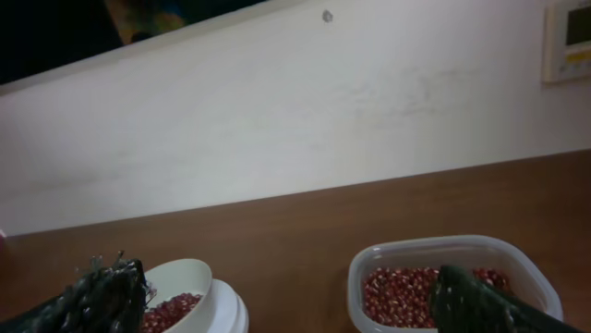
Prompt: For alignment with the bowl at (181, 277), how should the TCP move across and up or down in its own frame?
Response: left: 142 millimetres; down: 212 millimetres

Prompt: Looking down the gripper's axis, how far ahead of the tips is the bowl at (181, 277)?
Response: 211 millimetres

